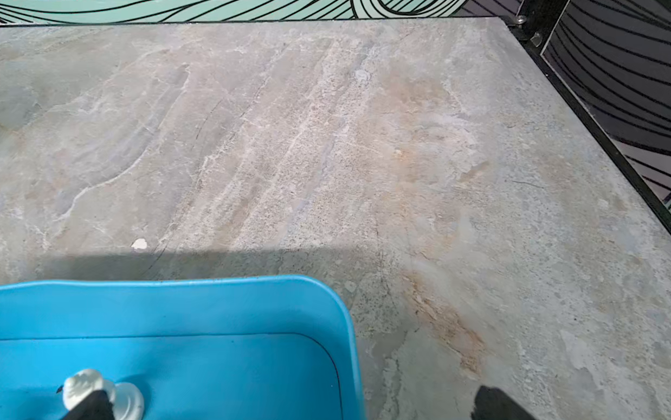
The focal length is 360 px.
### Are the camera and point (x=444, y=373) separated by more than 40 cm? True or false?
False

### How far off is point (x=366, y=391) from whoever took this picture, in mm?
Around 167 mm.

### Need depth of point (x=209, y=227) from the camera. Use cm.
The camera is 21.2 cm from point (x=209, y=227).

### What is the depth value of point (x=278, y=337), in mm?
Close to 175 mm.

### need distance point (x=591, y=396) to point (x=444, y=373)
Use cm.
approx 6.4 cm

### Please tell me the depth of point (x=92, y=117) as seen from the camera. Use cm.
The depth is 25.8 cm.

